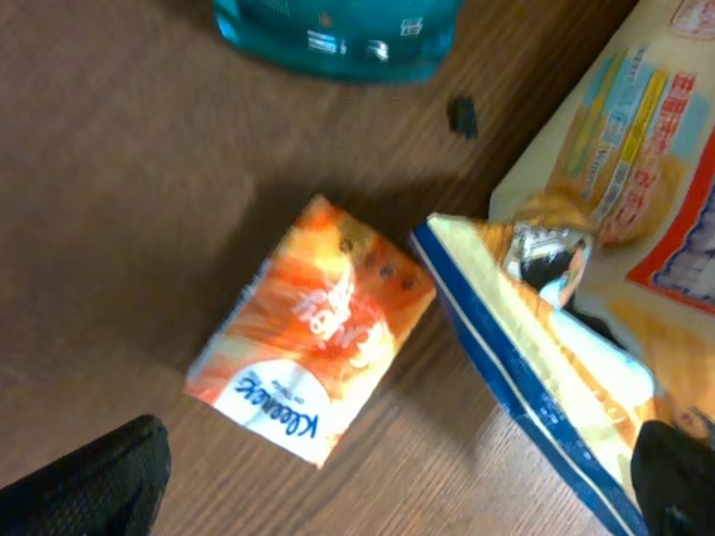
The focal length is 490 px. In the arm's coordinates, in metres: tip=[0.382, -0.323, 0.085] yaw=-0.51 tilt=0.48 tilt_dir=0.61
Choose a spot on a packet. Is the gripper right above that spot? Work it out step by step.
Packet: pixel (292, 364)
Going straight down, the gripper lands at: (360, 381)
Gap right in the picture ~ -0.020 m
Gap up in the picture ~ 0.006 m
Picture right, in the arm's axes = (cos(yaw), sin(yaw)) = (cos(-0.51), sin(-0.51)) = (0.873, -0.488)
Picture up, in the arm's axes = (-sin(yaw), cos(yaw)) = (0.488, 0.873)
Move = gap right * picture right + gap up * picture up = -0.020 * (0.873, -0.488) + 0.006 * (0.488, 0.873) = (-0.015, 0.015) m
Goal = tip + move = (0.382, -0.323) + (-0.015, 0.015) = (0.367, -0.308) m
Distance to move = sqrt((-0.015)**2 + 0.015**2) = 0.021 m
Lined up (within 0.02 m)? 0.021 >= 0.02, so no
